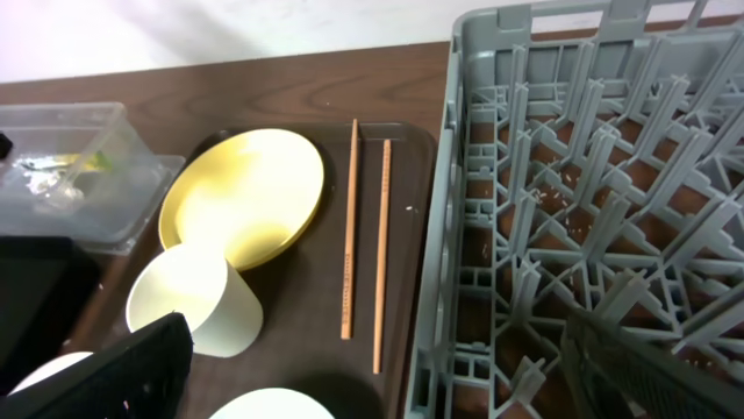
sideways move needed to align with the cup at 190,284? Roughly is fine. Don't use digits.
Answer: Fourteen centimetres to the left
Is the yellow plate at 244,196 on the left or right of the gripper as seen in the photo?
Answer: Left
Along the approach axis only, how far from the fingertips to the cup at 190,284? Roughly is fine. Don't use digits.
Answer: Sixteen centimetres
